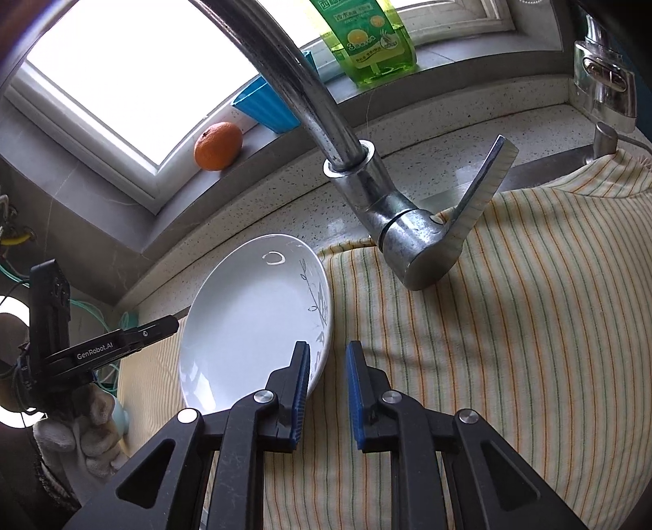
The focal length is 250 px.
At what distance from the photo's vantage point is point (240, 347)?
21.7cm

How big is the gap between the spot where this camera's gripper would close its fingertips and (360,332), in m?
0.041

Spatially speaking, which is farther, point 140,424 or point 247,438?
point 140,424

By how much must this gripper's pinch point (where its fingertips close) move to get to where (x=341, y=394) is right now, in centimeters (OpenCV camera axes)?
(0.8, 3.5, 2.3)

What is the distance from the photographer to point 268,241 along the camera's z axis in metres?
0.218

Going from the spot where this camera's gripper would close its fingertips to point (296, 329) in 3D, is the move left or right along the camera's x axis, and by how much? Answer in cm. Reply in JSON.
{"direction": "left", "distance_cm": 2.5}

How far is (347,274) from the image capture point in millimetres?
190

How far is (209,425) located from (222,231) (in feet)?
1.134

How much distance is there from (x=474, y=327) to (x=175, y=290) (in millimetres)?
479

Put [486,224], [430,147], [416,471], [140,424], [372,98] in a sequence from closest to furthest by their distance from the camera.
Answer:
[416,471] < [486,224] < [372,98] < [430,147] < [140,424]

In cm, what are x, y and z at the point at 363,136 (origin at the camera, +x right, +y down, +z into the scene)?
(4.1, -16.8, 25.1)

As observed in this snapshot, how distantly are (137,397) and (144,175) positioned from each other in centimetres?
41.7

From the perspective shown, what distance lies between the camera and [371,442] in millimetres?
63

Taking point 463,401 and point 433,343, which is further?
point 433,343

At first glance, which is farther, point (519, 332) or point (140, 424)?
point (140, 424)

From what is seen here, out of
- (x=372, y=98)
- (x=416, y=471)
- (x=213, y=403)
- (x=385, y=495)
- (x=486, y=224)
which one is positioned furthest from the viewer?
(x=372, y=98)

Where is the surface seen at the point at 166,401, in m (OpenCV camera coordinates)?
(-0.209, 0.153, 0.251)

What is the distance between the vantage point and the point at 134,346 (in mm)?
161

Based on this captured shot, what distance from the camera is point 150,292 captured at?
491 mm

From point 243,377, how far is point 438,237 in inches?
7.34

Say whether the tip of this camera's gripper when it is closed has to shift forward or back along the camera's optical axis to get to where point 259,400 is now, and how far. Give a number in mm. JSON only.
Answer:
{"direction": "back", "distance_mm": 55}

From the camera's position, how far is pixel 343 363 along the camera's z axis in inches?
6.36

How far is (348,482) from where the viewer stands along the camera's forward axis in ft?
0.404

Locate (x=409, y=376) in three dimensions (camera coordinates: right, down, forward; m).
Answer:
(0.048, 0.055, 0.137)

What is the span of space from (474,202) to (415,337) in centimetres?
8.5

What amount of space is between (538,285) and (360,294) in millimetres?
122

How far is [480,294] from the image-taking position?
5.20 inches
